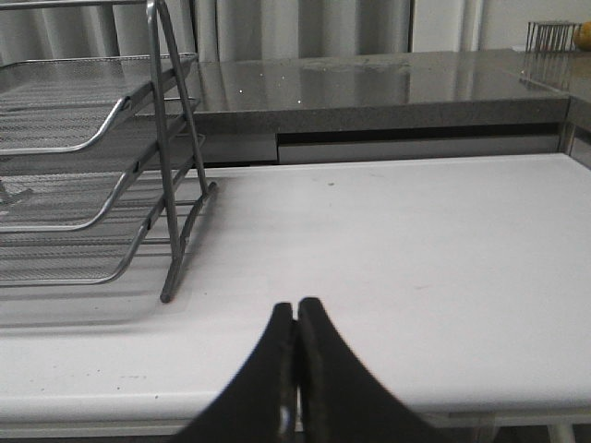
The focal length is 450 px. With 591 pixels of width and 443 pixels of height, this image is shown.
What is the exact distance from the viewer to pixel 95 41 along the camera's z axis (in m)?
1.192

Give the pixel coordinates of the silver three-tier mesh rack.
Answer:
(84, 175)

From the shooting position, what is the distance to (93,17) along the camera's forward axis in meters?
1.165

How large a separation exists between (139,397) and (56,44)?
3.710 ft

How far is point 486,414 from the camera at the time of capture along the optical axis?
33.3cm

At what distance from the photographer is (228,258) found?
503 mm

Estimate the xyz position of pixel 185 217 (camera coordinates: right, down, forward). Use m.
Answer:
(-0.136, 0.008, 0.574)

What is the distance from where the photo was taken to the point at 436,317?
40.0 cm

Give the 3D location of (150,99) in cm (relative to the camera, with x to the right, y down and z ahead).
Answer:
(-13.5, -10.6, 43.4)

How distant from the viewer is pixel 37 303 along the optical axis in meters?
0.447

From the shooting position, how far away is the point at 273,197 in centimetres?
64.5

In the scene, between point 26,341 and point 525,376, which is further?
point 26,341

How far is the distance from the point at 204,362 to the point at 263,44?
1.073 meters

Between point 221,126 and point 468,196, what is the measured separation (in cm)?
38.6

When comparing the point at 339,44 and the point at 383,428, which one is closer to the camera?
the point at 383,428

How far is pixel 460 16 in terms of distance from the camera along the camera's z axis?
1.210 metres

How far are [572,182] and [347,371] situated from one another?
0.683 metres
